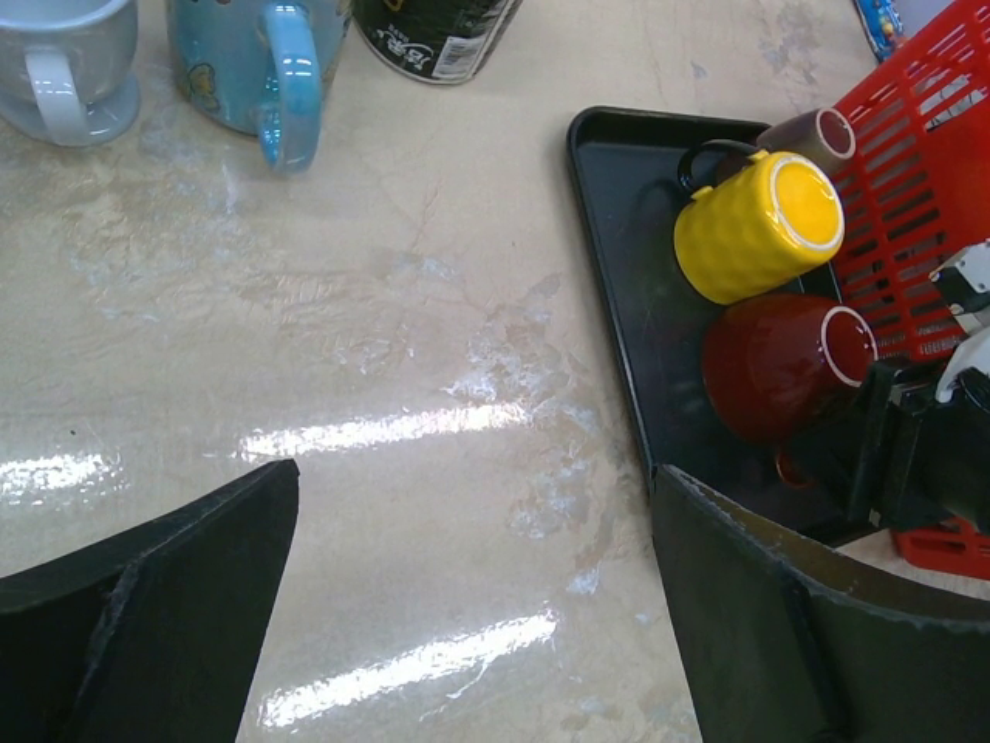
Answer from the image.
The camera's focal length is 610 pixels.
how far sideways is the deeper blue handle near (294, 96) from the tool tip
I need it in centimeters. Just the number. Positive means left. +8.1
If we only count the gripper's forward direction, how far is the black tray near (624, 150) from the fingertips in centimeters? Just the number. 35.6
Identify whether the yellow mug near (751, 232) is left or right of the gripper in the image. right
